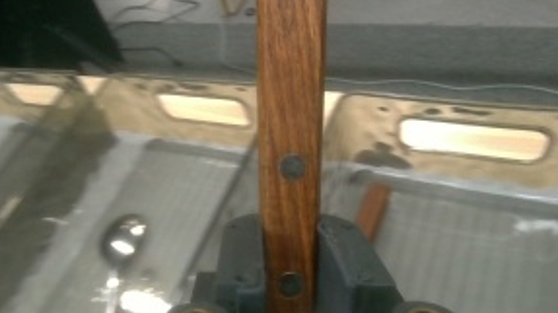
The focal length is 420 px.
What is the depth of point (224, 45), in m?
1.537
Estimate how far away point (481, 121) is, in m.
0.245
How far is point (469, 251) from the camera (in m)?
0.269
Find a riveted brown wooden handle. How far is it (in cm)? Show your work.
Position in the image: (288, 150)
Endpoints: (259, 156), (319, 156)
Size in pixels = 319 - 259 = 60 px
Actual size: about 1.1 cm
Depth = focal length * actual size / size in pixels = 420 * 1.1 / 60 = 7.7 cm
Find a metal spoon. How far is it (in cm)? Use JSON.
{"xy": [123, 236], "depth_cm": 34.2}
